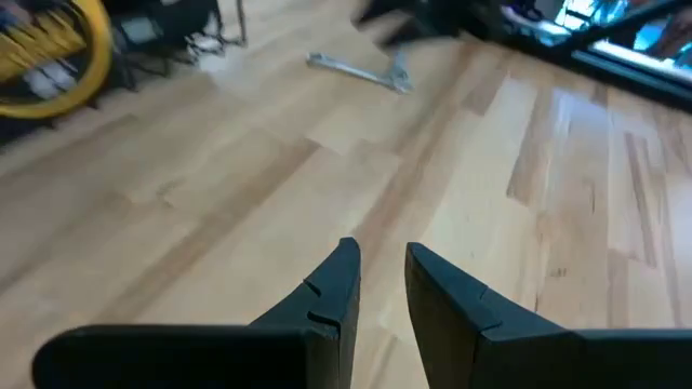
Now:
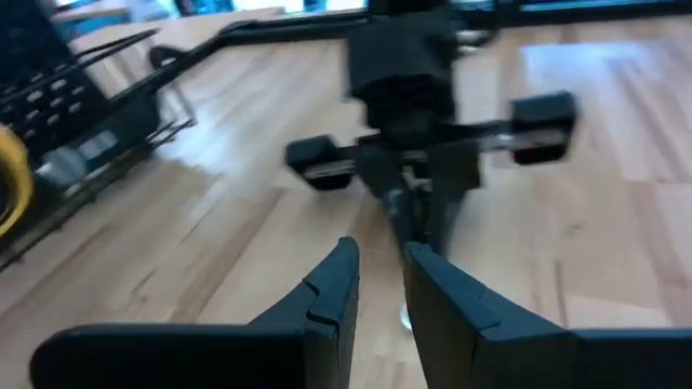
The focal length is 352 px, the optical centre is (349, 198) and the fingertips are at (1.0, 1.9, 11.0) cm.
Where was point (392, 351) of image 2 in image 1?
[390, 322]
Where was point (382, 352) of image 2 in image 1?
[382, 323]
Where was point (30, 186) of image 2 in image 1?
[109, 56]
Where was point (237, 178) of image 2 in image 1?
[271, 115]
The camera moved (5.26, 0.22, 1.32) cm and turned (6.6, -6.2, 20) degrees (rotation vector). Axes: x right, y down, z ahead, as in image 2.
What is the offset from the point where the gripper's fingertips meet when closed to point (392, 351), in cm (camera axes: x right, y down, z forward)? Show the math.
Same point in image 1: (390, 322)
Lens distortion: small
Without the rotation = (390, 322) rotated by (-6.6, 6.2, -20) degrees = (482, 342)
Shift in x = 482 - 392 = 90 px
Pixels from centre = 482 - 349 = 133 px
Depth = (focal length * move right - pixels from centre * move ahead) / shift = (352 * 5.26 - 133 * 1.32) / 90 = (1851.52 - 175.56) / 90 = 1675.96 / 90 = 18.6 cm
Right of the camera = (x - centre x) * depth / focal length = (392 - 349) * 18.6 / 352 = 2.3 cm
Down from the camera = (y - centre y) * depth / focal length = (351 - 198) * 18.6 / 352 = 8.1 cm
Offset = (right, down, depth) - fingertips = (2.3, 8.1, 18.6) - (1.0, 1.9, 11.0) = (1.3, 6.2, 7.6) cm
Between the fingers? no
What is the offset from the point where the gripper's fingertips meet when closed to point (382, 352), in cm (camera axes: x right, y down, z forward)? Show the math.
Same point in image 1: (382, 323)
Lens distortion: small
Without the rotation = (382, 323) rotated by (-6.6, 6.2, -20) degrees = (474, 346)
Shift in x = 474 - 382 = 92 px
Pixels from centre = 474 - 349 = 125 px
Depth = (focal length * move right - pixels from centre * move ahead) / shift = (352 * 5.26 - 125 * 1.32) / 92 = (1851.52 - 165) / 92 = 1686.52 / 92 = 18.3 cm
Right of the camera = (x - centre x) * depth / focal length = (382 - 349) * 18.3 / 352 = 1.7 cm
Down from the camera = (y - centre y) * depth / focal length = (352 - 198) * 18.3 / 352 = 8.0 cm
Offset = (right, down, depth) - fingertips = (1.7, 8.0, 18.3) - (1.0, 1.9, 11.0) = (0.7, 6.1, 7.3) cm
Between the fingers? no
